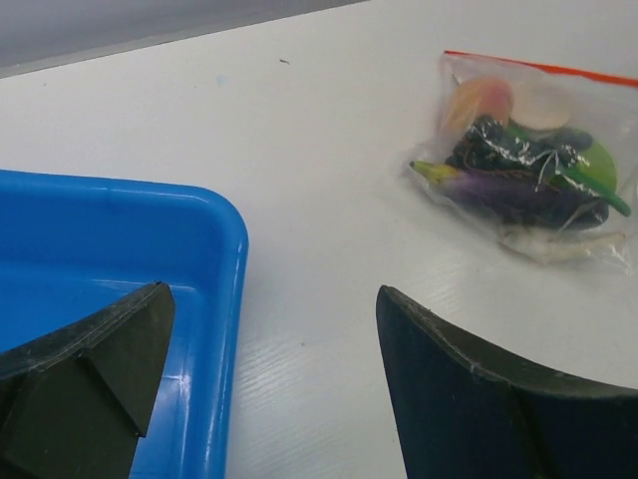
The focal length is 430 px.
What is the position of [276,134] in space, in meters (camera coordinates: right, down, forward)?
(-0.049, -0.119, 0.488)

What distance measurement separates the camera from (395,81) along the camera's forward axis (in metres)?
0.548

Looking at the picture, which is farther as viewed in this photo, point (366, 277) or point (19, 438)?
point (366, 277)

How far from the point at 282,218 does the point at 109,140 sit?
206 mm

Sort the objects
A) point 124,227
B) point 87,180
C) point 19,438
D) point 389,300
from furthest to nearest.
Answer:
point 124,227 → point 87,180 → point 389,300 → point 19,438

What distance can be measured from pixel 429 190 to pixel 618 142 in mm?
253

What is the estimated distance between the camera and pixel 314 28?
1.853 ft

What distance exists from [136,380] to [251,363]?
11.03 inches

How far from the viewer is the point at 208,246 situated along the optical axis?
0.330 metres

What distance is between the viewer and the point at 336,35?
22.26 inches

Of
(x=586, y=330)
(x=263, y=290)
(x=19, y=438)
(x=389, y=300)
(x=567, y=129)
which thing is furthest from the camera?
(x=567, y=129)

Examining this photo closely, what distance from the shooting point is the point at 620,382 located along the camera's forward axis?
43.5 centimetres

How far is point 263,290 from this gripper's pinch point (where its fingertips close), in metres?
0.267

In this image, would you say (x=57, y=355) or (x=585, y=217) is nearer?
(x=57, y=355)

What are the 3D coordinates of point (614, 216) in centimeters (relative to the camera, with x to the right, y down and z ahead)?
(32.8, -2.6, 50.5)

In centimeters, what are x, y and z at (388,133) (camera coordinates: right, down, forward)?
(8.0, -12.4, 51.4)

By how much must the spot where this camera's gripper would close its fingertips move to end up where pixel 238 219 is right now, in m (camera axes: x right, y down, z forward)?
(-0.041, -0.033, 0.154)

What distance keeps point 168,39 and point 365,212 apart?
0.324 meters

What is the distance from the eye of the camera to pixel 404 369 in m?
0.113

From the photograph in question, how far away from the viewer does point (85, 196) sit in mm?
291

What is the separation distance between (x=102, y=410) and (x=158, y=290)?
4.5 cm

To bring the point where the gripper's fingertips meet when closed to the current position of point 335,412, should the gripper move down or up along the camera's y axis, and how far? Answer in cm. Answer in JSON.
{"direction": "down", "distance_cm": 13.3}

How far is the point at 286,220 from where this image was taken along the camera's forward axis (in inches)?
17.54

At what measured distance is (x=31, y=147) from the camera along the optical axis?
431 mm

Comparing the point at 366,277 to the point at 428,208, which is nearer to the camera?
the point at 366,277

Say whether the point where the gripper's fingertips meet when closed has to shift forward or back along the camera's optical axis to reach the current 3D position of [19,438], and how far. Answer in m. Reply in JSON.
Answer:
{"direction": "back", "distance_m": 0.085}

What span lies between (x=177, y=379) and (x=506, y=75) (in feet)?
1.695
